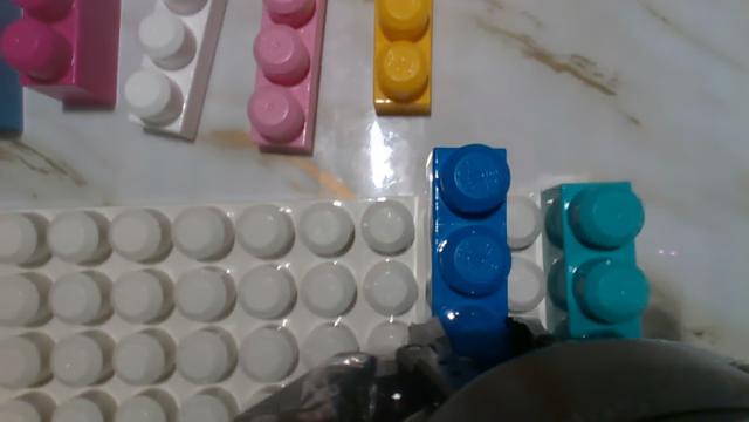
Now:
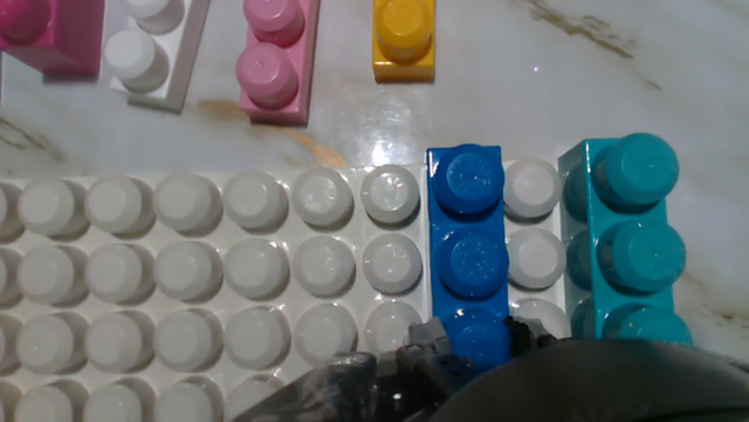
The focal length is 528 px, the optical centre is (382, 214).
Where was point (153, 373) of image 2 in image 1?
[174, 385]
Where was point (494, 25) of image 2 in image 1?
[487, 61]
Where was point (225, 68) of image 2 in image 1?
[235, 100]
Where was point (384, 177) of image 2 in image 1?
[382, 212]
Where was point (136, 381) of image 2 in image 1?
[159, 392]
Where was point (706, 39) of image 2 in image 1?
[685, 77]
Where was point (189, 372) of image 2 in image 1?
[206, 384]
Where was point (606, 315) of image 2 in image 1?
hidden
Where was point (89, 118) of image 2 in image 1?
[108, 146]
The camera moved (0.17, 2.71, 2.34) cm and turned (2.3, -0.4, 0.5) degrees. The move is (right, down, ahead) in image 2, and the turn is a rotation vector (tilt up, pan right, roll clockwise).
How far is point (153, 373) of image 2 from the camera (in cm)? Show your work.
Match in image 1: (174, 385)
Lens distortion: small
With the camera's turn undone = (174, 385) rotated by (-2.3, 0.4, -0.5) degrees = (177, 410)
Disparity in y = 410 - 373 = 37 px
Pixels from centre = 410 - 214 = 196 px
Depth = (focal length · move down - pixels from centre · move ahead) / disparity = (528 · 2.71 - 196 · 2.34) / 37 = (1430.88 - 458.64) / 37 = 972.24 / 37 = 26.3 cm
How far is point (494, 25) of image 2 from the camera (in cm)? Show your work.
Match in image 1: (487, 61)
Lens distortion: small
With the camera's turn undone = (487, 61) rotated by (-2.3, 0.4, -0.5) degrees = (488, 83)
Disparity in y = 83 - 25 = 58 px
Pixels from centre = 83 - 214 = -131 px
Depth = (focal length · move down - pixels from centre · move ahead) / disparity = (528 · 2.71 - (-131) · 2.34) / 58 = (1430.88 - (-306.54)) / 58 = 1737.42 / 58 = 30.0 cm
